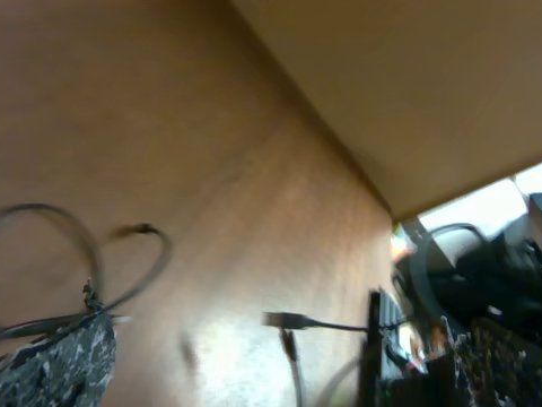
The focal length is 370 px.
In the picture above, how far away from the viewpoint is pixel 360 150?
2.909 ft

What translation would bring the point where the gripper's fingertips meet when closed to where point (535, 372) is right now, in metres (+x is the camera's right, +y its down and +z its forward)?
(0.046, -0.001, -0.028)

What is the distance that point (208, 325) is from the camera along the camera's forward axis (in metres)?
0.363

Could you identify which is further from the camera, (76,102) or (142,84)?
(142,84)

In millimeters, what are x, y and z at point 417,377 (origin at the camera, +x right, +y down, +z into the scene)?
(187, 222, 454)

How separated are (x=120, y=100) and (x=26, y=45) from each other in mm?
93

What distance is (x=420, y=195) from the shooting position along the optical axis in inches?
35.28

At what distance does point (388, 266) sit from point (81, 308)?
60.1 cm

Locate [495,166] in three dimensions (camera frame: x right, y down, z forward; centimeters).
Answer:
(51.3, -8.4, 80.1)

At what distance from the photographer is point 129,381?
0.942 ft

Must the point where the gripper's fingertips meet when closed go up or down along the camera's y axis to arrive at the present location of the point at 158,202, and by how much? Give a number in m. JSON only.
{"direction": "up", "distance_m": 0.034}

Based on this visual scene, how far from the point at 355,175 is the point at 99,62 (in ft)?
1.892

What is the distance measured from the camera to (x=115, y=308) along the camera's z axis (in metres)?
0.307

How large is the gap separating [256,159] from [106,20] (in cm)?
26.2

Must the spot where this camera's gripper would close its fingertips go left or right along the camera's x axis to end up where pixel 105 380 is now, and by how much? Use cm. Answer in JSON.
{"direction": "left", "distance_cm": 4.7}

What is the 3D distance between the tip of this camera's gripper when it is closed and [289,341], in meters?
0.362

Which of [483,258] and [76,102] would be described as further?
[76,102]

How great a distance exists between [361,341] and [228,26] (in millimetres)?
621

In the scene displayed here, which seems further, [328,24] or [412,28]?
[328,24]

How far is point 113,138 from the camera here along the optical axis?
389 mm

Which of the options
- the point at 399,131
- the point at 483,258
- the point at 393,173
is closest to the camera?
the point at 483,258

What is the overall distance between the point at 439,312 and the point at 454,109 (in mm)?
630

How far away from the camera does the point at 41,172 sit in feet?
1.039

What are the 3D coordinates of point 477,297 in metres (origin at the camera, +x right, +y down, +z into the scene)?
(0.158, 0.072, 0.269)

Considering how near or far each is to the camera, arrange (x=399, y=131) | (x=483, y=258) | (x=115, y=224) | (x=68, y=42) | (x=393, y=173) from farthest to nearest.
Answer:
(x=393, y=173) > (x=399, y=131) > (x=68, y=42) > (x=115, y=224) > (x=483, y=258)

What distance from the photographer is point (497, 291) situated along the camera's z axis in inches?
10.37

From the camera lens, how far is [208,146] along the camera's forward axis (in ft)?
1.631
